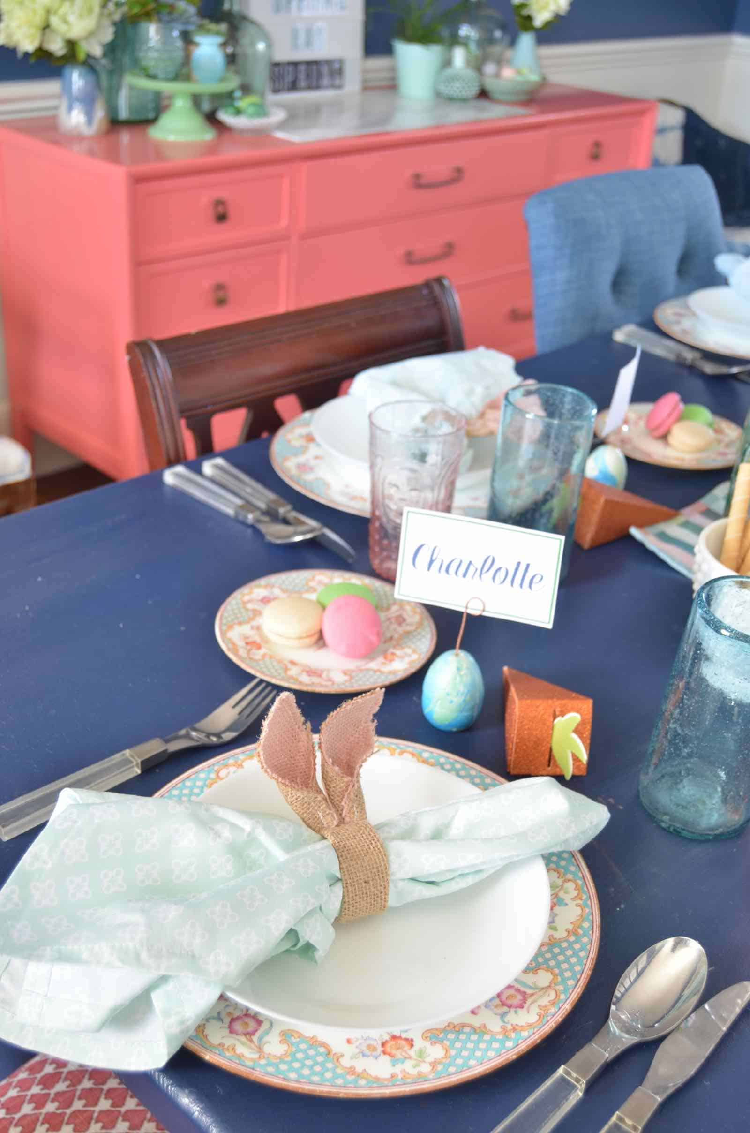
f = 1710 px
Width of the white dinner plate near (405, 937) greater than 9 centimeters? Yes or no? yes
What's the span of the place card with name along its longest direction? 10 centimeters
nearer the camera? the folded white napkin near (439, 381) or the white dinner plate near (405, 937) the white dinner plate
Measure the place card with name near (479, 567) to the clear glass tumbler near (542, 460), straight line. 17 centimeters
